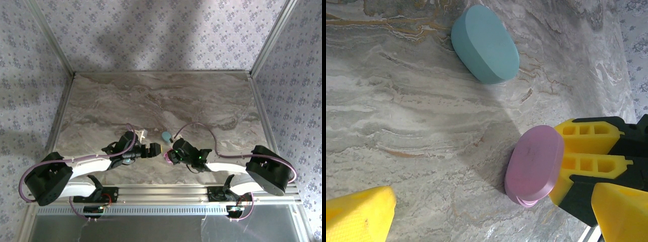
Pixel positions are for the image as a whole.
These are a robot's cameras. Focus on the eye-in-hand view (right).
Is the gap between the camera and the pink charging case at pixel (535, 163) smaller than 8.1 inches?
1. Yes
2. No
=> 1
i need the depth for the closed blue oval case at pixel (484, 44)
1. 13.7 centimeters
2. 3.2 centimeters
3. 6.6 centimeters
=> 1
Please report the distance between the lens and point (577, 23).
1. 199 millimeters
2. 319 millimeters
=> 2
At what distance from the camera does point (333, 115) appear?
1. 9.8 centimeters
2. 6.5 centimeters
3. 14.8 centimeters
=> 1
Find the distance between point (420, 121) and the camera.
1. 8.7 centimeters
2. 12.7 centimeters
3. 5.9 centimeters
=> 2
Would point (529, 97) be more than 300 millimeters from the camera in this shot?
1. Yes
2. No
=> 2
